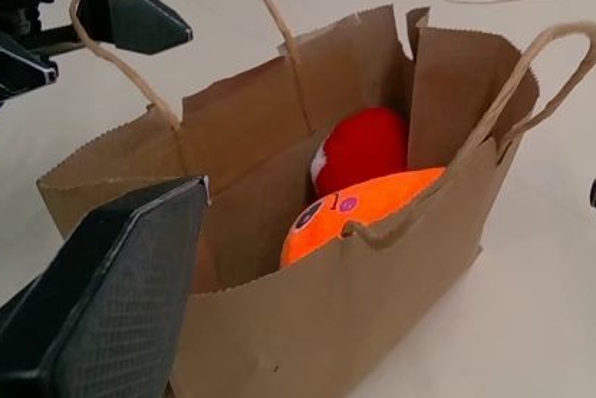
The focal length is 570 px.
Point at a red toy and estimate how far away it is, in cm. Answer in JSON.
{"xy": [365, 147], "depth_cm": 29.2}
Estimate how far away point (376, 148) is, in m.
0.292
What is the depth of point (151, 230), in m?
0.076
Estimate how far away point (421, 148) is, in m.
0.302
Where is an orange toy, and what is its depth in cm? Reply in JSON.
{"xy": [365, 203], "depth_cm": 26.0}
